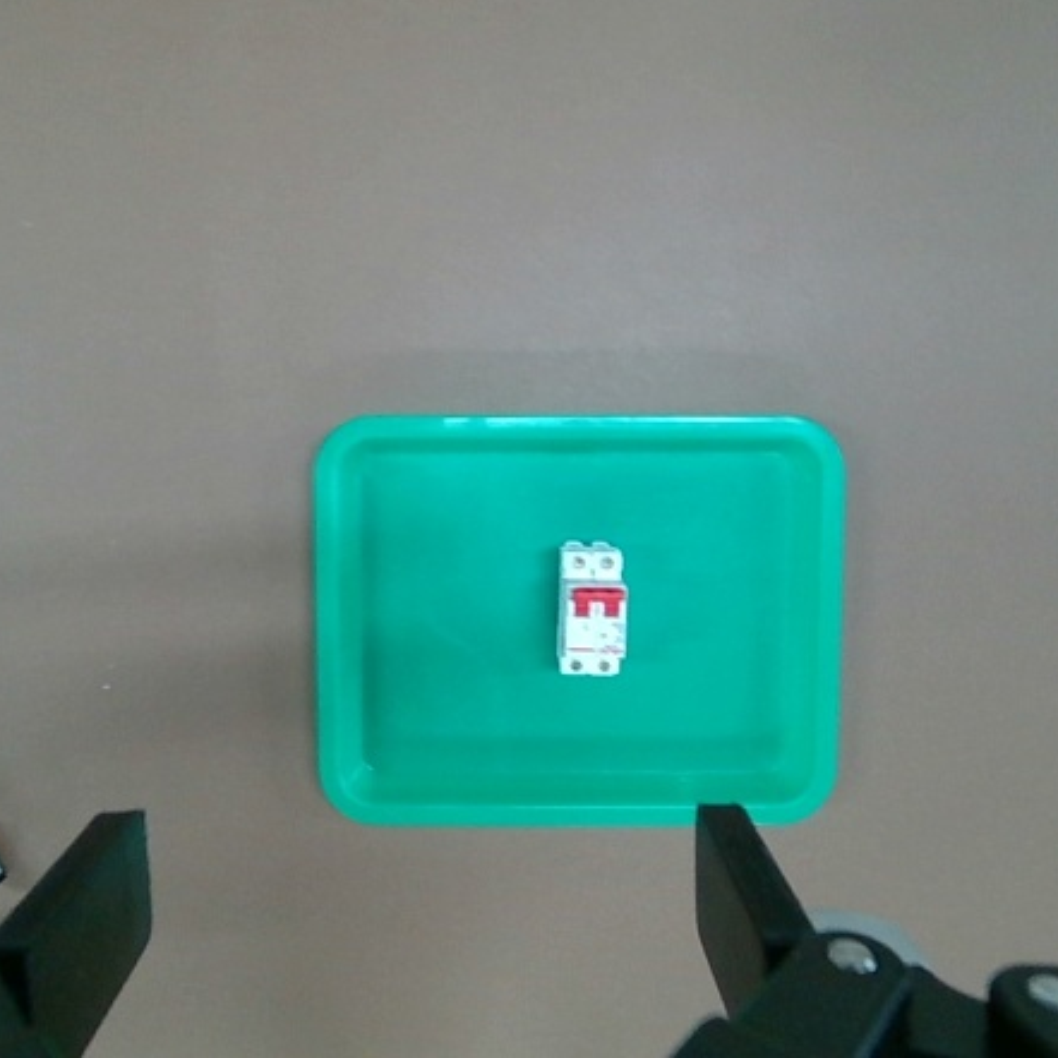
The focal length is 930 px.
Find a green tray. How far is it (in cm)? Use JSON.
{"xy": [430, 629], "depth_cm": 61.6}
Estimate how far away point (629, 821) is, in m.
0.60
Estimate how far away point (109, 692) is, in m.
0.62
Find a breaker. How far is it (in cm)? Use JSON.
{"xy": [591, 608], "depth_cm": 54.8}
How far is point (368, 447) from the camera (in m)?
0.59
